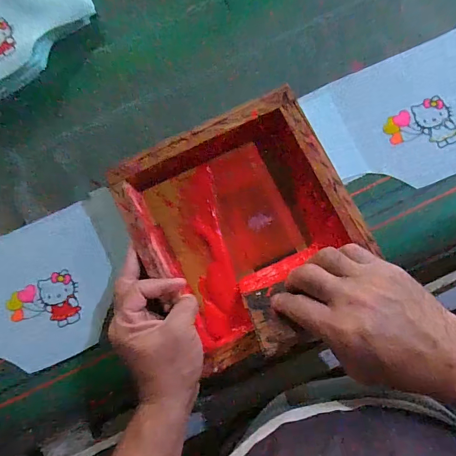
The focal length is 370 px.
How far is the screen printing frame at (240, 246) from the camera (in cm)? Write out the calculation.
Opposite edges: (183, 132), (301, 342)
Physical size: about 28.0 cm
Apparent size = sqrt((301 - 183)^2 + (342 - 132)^2) = 241 px
Distance = focal length * physical size / apparent size = 370 * 28.0 / 241 = 43.0 cm
